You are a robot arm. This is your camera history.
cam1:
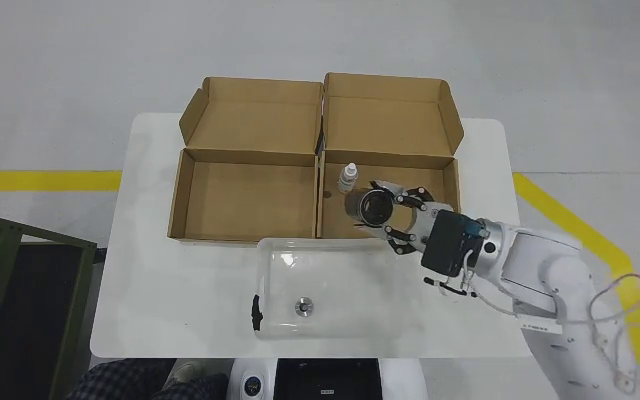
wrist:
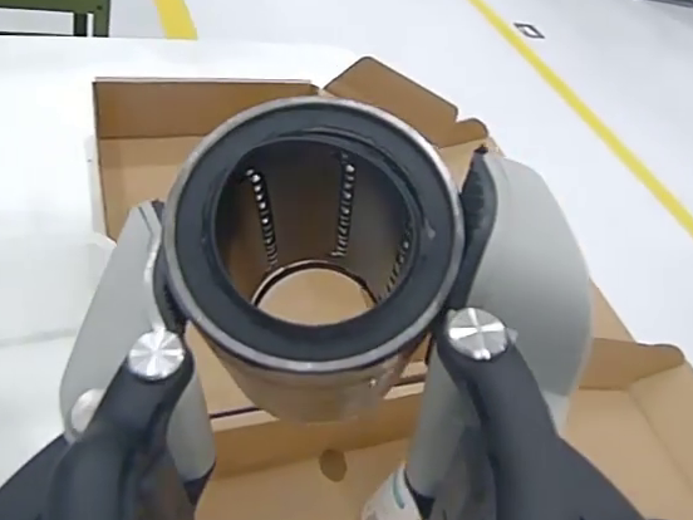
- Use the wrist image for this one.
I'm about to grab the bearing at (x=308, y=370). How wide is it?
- 5.2 cm.
